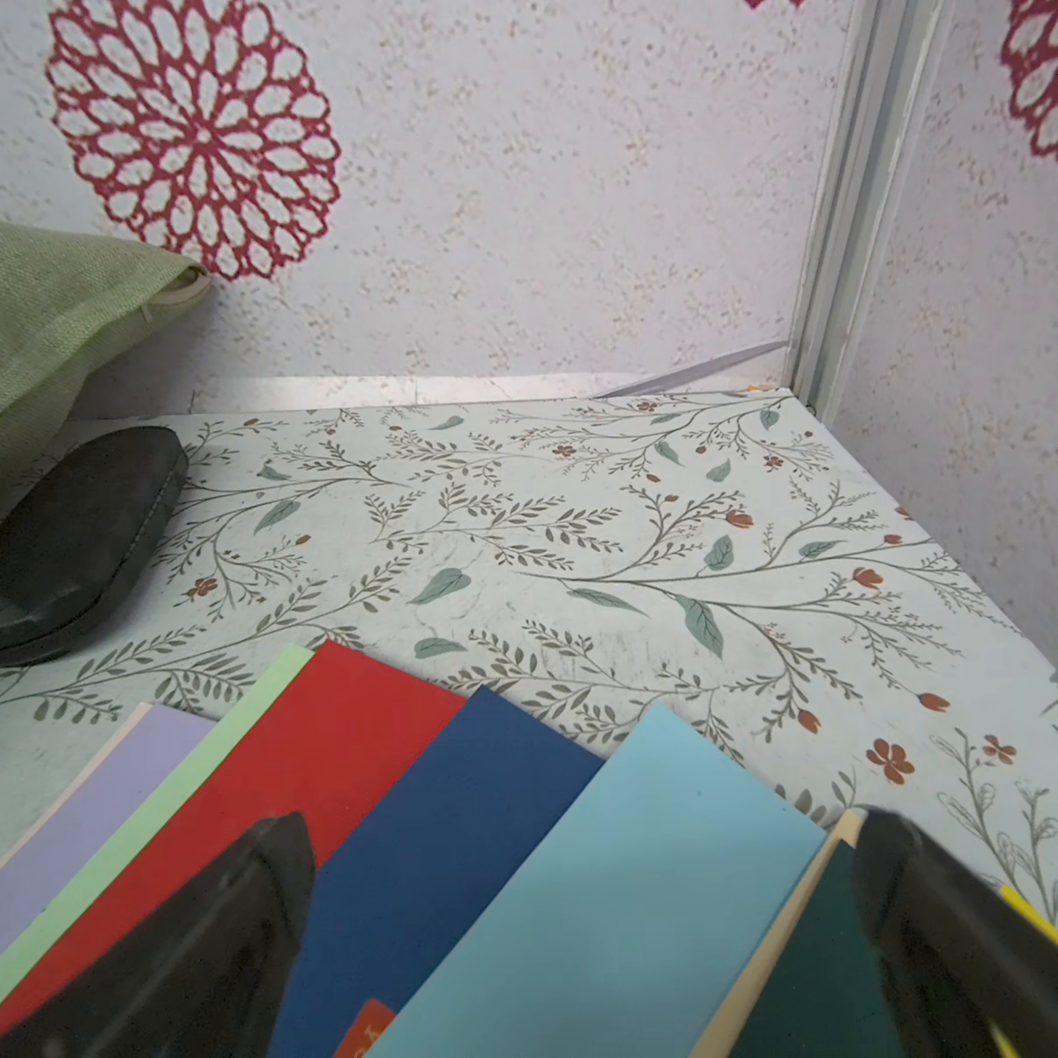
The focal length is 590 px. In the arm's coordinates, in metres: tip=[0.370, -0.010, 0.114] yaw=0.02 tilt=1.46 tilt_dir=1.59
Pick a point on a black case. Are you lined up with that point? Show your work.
Black case: pixel (63, 548)
Where the gripper would land, going straight down: below the picture
Offset right in the picture ≈ -0.229 m
Offset up in the picture ≈ 0.155 m
Picture right, in the arm's axes = (cos(yaw), sin(yaw)) = (cos(0.02), sin(0.02)) = (1.000, 0.020)
Picture up, in the arm's axes = (-sin(yaw), cos(yaw)) = (-0.020, 1.000)
Move = offset right * picture right + offset up * picture up = -0.229 * (1.000, 0.020) + 0.155 * (-0.020, 1.000) = (-0.232, 0.150) m
Goal = tip + move = (0.370, -0.010) + (-0.232, 0.150) = (0.138, 0.140) m
Distance to move = sqrt((-0.232)^2 + 0.150^2) = 0.276 m
Lined up (within 0.02 m)? 0.276 >= 0.02, so no
